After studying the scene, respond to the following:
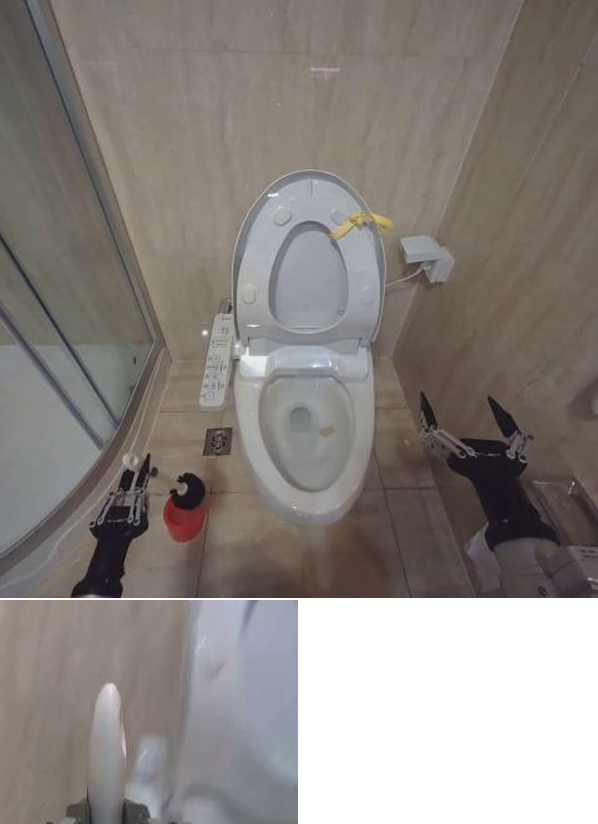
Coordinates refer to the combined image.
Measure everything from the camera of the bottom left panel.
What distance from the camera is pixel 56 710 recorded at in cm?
85.6

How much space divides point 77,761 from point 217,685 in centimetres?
42.5

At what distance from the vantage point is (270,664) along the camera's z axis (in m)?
0.670

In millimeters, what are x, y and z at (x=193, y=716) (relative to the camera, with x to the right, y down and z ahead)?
(66, 5, 567)

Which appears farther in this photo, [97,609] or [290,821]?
[97,609]

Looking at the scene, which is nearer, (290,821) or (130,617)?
(290,821)

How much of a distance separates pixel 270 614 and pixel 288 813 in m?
0.272

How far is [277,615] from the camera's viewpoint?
2.241 ft

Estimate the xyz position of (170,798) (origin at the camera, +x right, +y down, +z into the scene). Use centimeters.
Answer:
(3.1, 10.7, 59.0)

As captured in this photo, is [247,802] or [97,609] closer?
[247,802]

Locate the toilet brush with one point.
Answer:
(106, 754)

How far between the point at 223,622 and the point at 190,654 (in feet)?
0.257

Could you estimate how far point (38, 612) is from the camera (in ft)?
2.791

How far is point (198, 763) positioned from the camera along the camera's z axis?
578 mm

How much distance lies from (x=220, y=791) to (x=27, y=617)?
1.877 ft

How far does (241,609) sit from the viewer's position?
617 mm

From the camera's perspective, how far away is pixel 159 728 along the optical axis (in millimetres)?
921

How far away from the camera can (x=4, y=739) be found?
2.711ft
